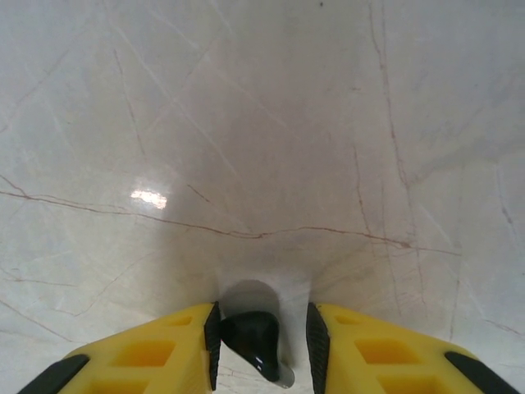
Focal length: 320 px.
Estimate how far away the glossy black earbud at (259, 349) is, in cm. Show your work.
Actual size: about 1.3 cm
Endpoints: (249, 362), (279, 326)
Size in pixels = sqrt((279 - 249)^2 + (362 - 326)^2) = 47 px
Depth = focal length * actual size / size in pixels = 320 * 1.3 / 47 = 8.9 cm
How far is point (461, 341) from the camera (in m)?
0.092
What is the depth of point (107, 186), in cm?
7.8
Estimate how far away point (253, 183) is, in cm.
7.6
